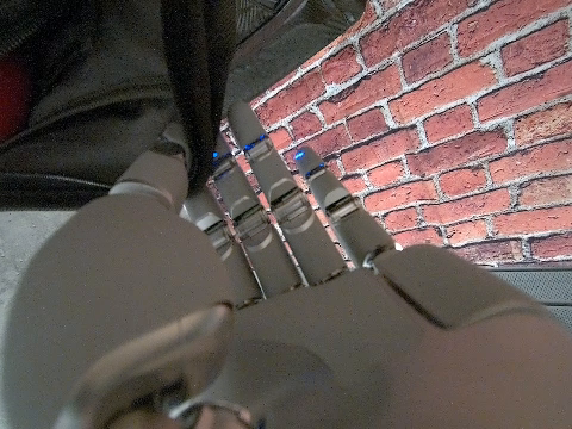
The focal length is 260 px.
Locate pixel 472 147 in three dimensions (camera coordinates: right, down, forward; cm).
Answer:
(39.8, -13.3, 62.1)

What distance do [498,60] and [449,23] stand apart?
0.11 metres

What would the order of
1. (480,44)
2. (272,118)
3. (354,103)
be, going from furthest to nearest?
(272,118), (354,103), (480,44)

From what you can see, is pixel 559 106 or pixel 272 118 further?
pixel 272 118

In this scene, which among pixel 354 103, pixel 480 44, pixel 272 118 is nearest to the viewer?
pixel 480 44

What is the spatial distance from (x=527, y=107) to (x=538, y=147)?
81 millimetres

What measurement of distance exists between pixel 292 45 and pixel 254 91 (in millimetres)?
80

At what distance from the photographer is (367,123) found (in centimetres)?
66.5

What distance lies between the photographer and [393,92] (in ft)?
2.00

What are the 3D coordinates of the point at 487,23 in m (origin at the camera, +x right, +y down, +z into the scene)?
(0.348, -0.306, 0.508)

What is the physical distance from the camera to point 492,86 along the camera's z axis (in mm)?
554

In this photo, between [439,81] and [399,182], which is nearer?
[439,81]

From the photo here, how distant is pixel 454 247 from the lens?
0.76 m

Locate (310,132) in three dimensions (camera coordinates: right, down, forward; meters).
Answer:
(0.061, -0.200, 0.724)

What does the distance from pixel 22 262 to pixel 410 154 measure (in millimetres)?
1049

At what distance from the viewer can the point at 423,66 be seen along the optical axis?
1.859 ft

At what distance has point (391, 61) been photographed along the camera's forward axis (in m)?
0.58

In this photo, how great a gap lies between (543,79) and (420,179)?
25.5 cm

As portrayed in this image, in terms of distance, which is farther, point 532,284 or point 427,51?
point 532,284

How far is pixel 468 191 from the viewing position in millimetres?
671

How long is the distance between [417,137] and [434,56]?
0.15 m

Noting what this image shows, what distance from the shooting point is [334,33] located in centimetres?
33.9

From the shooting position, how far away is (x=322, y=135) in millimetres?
719
